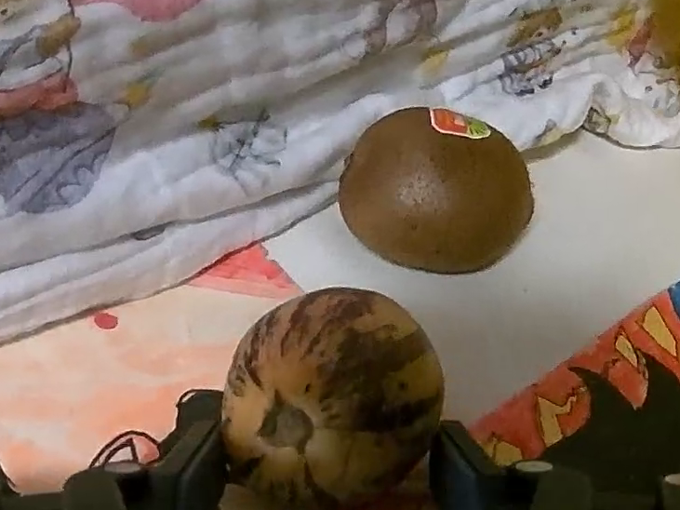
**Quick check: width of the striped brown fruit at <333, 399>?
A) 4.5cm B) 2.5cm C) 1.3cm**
A)

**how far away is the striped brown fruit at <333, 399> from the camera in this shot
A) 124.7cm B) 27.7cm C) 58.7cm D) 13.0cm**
D)

